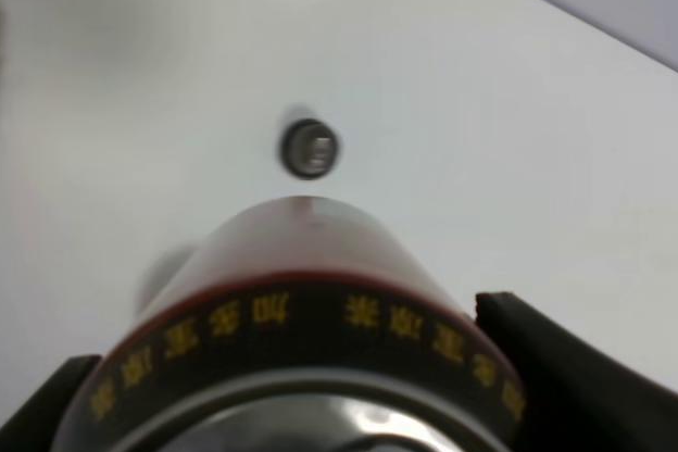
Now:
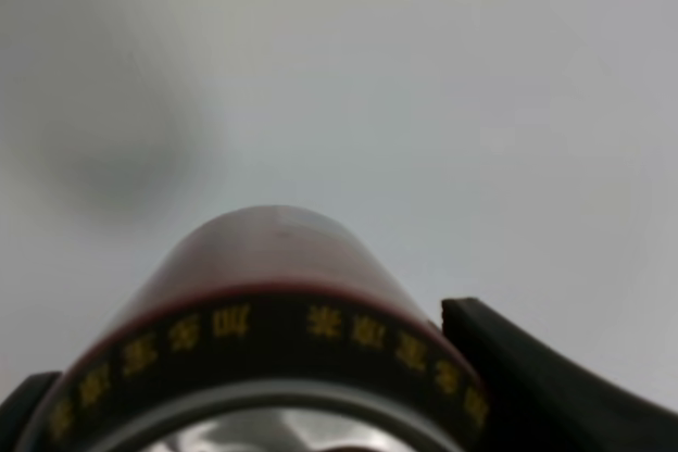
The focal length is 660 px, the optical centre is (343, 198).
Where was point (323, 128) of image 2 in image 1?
[527, 275]
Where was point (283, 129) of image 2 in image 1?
[504, 268]
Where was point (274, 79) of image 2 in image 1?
[508, 235]
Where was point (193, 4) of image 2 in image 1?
[477, 174]
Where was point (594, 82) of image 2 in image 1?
out of view
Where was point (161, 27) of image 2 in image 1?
[455, 181]
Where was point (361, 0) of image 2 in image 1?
[571, 203]
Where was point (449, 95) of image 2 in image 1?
[606, 279]
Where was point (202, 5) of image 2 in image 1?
[481, 176]
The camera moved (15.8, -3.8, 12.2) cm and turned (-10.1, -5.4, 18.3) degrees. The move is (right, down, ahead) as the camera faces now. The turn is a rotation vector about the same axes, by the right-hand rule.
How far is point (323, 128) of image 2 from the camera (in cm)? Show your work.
Same point in image 1: (527, 275)
Lens distortion: small
Without the rotation = (527, 275) rotated by (10.1, 5.4, -18.3) degrees = (593, 87)
Shift in x = 593 - 323 = 270 px
Pixels from centre = 593 - 343 = 250 px
Depth = (focal length * move right - pixels from centre * move ahead) / shift = (660 * 15.8 - 250 * 12.2) / 270 = (10428 - 3050) / 270 = 7378 / 270 = 27.3 cm
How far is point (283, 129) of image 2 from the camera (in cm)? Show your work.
Same point in image 1: (504, 268)
Lens distortion: small
Without the rotation = (504, 268) rotated by (10.1, 5.4, -18.3) degrees = (567, 88)
Shift in x = 567 - 283 = 284 px
Pixels from centre = 567 - 343 = 224 px
Depth = (focal length * move right - pixels from centre * move ahead) / shift = (660 * 15.8 - 224 * 12.2) / 284 = (10428 - 2732.8) / 284 = 7695.2 / 284 = 27.1 cm
